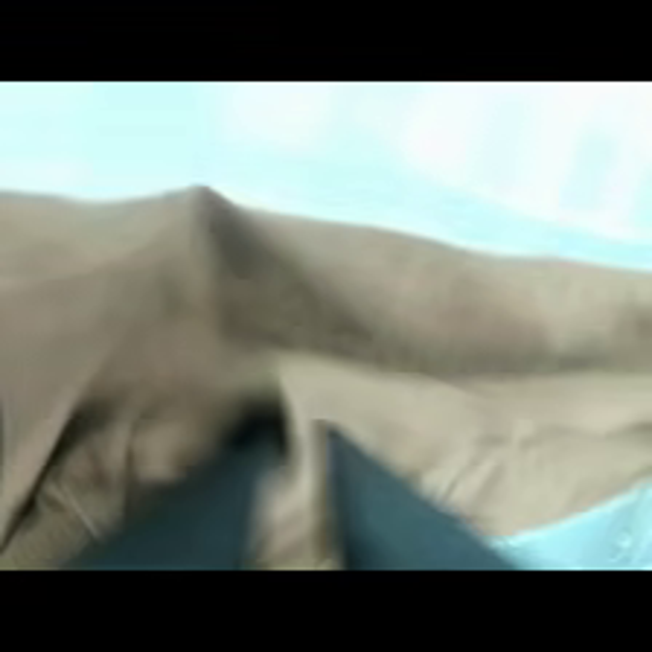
Is the camera closer to the spot at pixel (577, 167) than to the spot at pixel (62, 152)? Answer yes or no.
no
Which has more distance from the camera: the spot at pixel (458, 126) or the spot at pixel (638, 176)?
Farther: the spot at pixel (638, 176)
Which is nearer in depth, the spot at pixel (112, 155) or the spot at pixel (382, 196)?
I'd say the spot at pixel (112, 155).
Along the viewing direction, how far away is the spot at pixel (263, 132)? Measure in m.
About 0.226 meters from the camera.
Could you tell me how far apart the spot at pixel (263, 132) and the spot at pixel (577, 167) really are? Measure in m.
Estimated: 0.188 meters.
